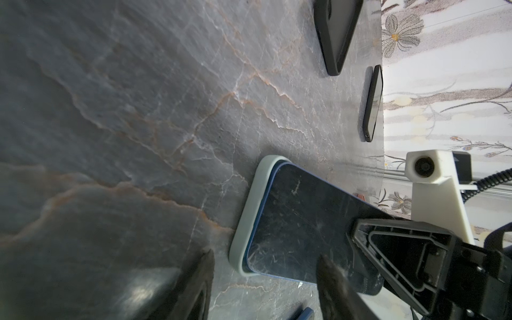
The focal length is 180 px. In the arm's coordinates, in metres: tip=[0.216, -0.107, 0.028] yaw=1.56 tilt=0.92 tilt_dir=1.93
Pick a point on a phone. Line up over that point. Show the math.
Phone: at (376, 84)
Going straight down, the gripper lands at: (237, 247)
Error right in the picture ≈ 0.393 m
Error up in the picture ≈ 0.141 m
Picture right, in the arm's axes = (cos(yaw), sin(yaw)) = (cos(1.56), sin(1.56)) = (0.011, 1.000)
Picture up, in the arm's axes = (-sin(yaw), cos(yaw)) = (-1.000, 0.011)
Move = error right × picture right + error up × picture up = 0.393 × (0.011, 1.000) + 0.141 × (-1.000, 0.011) = (-0.137, 0.395) m
New position = tip + move = (0.216, -0.107) + (-0.137, 0.395) = (0.079, 0.288) m
Distance to move = √((-0.137)² + 0.395²) = 0.418 m
Already lined up (within 0.02 m)? 0.418 ≥ 0.02, so no
